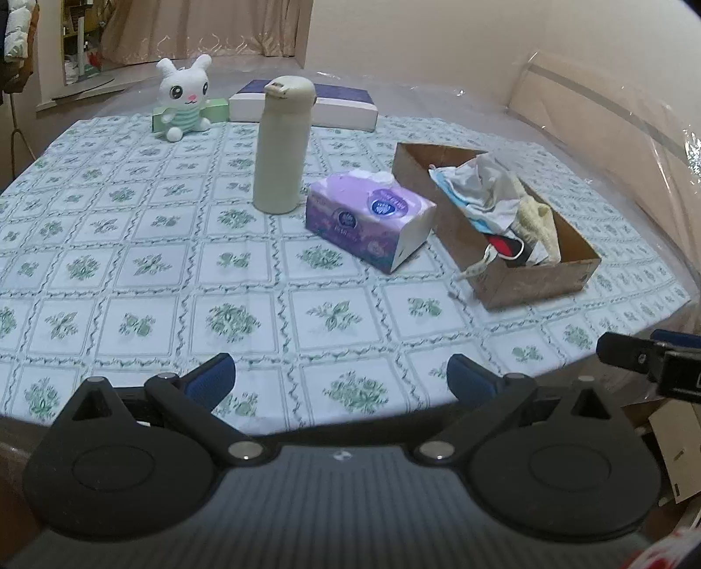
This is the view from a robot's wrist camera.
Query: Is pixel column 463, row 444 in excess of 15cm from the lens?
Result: No.
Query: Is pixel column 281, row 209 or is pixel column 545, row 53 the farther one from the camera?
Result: Pixel column 545, row 53.
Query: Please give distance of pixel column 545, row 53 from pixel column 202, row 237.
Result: 197cm.
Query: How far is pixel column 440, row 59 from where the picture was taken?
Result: 136cm.
